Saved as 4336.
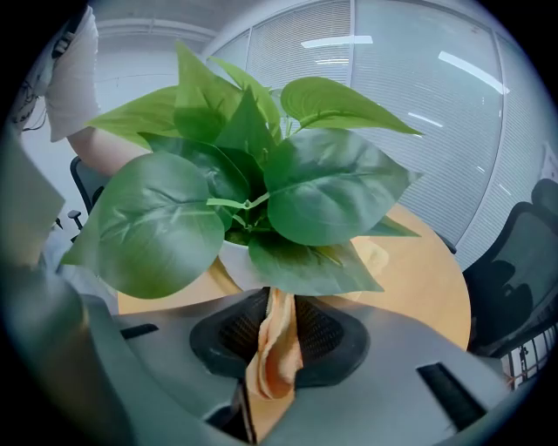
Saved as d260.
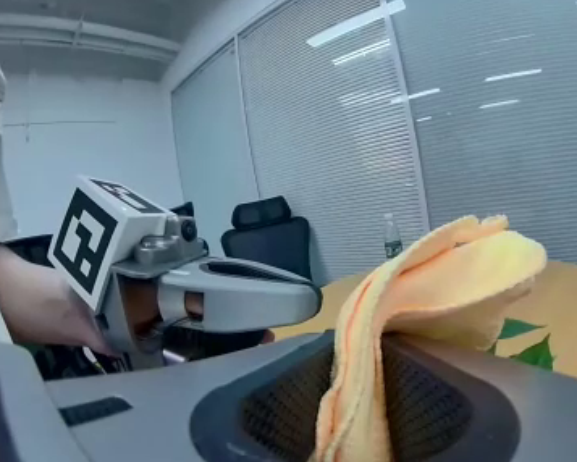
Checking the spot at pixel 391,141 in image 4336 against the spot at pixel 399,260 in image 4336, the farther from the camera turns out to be the spot at pixel 391,141 in image 4336.
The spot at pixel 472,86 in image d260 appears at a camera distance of 29.9 in.
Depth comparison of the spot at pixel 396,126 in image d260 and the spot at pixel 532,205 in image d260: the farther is the spot at pixel 396,126 in image d260.
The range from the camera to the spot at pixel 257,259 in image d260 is 58.2 in.
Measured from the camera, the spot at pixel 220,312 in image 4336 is 2.5 in away.
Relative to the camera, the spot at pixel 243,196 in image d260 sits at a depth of 72.3 in.
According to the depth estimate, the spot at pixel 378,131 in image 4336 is 25.1 in from the camera.
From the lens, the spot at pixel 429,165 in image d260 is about 38.6 in away.
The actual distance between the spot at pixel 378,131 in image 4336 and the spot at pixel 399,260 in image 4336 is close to 34.6 in.
